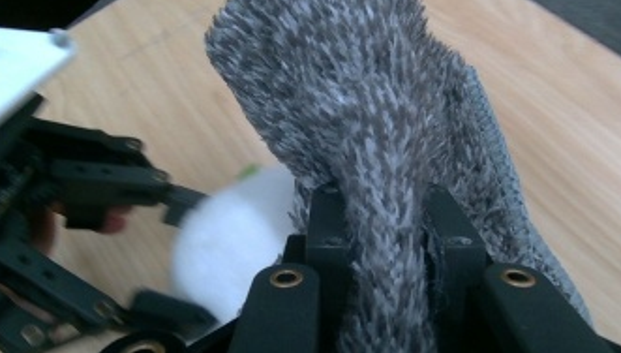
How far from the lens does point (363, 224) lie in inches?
3.15

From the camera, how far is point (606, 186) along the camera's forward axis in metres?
0.25

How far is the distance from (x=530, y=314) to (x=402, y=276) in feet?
0.07

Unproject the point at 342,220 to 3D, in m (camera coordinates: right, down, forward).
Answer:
(0.007, 0.009, 0.084)

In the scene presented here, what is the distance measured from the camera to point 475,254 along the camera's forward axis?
7.3cm

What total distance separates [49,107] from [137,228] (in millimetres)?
149

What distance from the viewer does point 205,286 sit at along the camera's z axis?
180 millimetres

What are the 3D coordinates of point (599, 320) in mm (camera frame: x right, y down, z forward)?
(168, 83, 220)

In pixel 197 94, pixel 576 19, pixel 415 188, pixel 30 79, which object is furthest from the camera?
pixel 576 19

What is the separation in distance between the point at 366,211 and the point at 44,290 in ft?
0.48

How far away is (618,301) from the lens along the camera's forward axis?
22.2cm

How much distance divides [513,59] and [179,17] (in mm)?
290

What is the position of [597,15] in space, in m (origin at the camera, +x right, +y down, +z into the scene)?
(0.800, -0.448, 1.079)

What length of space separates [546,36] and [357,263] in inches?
12.55

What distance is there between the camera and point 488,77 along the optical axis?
11.92 inches

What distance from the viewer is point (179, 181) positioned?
0.31 meters

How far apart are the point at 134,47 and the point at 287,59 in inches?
12.71

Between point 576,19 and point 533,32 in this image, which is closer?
point 533,32

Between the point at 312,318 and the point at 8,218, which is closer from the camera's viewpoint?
the point at 312,318

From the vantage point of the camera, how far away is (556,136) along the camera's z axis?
27.3cm

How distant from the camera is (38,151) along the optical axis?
19.7 centimetres

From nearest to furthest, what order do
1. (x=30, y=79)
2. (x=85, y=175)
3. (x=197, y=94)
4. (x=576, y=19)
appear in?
(x=30, y=79)
(x=85, y=175)
(x=197, y=94)
(x=576, y=19)

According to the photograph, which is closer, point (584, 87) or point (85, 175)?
point (85, 175)
